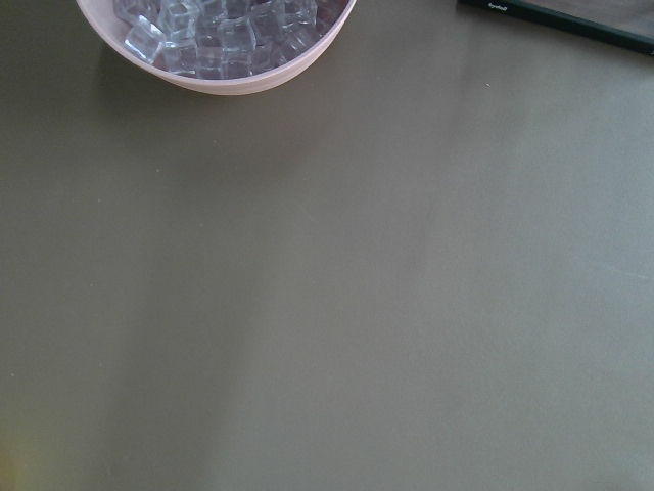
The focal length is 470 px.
Question: If I'm looking through this camera, how far away is point (x=75, y=262)?
Answer: 38.3 cm.

Question: Find the distance between point (x=274, y=366) and point (x=75, y=262).
Answer: 18.3 cm.

Question: dist point (x=343, y=298) to point (x=231, y=120)?
Answer: 17.3 cm.

Question: For this image, determine the depth of point (x=636, y=311).
Answer: 38.9 cm.

Question: Would you say point (x=274, y=366) sits under 16 cm away from the camera?
Answer: No.

Question: For this image, determine the depth of point (x=191, y=264).
Answer: 38.5 cm.

Question: How far does point (x=231, y=120) lie from the point of view of this shot?
Answer: 39.0 cm.

Question: What's the spatial distance between point (x=191, y=264) and point (x=139, y=294)?
Answer: 4.8 cm.

